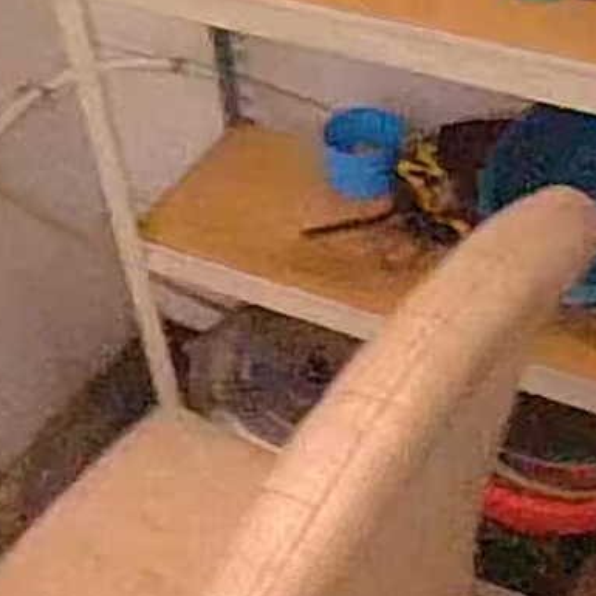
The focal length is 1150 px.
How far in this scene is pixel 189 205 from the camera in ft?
5.343

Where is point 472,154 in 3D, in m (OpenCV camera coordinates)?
(0.207, -0.170, 1.350)

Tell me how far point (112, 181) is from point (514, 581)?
762mm

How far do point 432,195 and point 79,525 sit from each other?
557 mm

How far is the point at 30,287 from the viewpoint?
178.2 centimetres

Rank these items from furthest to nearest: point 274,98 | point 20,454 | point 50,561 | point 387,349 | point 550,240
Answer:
1. point 20,454
2. point 274,98
3. point 50,561
4. point 550,240
5. point 387,349

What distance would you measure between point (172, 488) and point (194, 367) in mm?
448

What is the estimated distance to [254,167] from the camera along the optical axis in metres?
1.591

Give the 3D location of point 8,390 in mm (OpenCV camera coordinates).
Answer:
(-441, 144, 1795)

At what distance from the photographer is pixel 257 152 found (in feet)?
5.227

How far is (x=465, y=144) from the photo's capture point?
135.0 cm

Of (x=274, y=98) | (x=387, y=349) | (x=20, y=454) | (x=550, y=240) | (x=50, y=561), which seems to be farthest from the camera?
(x=20, y=454)

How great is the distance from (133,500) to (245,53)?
0.639 metres

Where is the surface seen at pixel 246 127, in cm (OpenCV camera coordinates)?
(-6.8, -23.3, 160.1)

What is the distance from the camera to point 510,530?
5.082ft

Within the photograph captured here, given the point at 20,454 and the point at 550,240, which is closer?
the point at 550,240

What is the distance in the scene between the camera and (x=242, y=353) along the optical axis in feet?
5.687

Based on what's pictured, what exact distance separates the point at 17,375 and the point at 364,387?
1192 millimetres

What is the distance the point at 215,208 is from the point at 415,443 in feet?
3.151

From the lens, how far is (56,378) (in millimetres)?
1836

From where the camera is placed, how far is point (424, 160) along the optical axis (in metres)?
1.378

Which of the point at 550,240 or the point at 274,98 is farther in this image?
the point at 274,98
